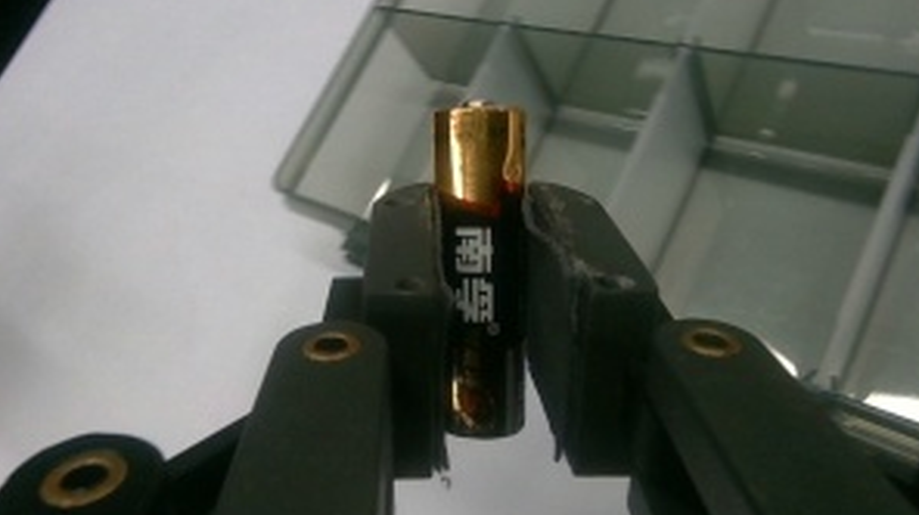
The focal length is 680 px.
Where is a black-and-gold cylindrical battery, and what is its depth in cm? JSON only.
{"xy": [479, 128], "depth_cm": 8.9}
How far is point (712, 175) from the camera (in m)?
0.179
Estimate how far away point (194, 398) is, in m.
0.236
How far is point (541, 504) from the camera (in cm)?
16.8
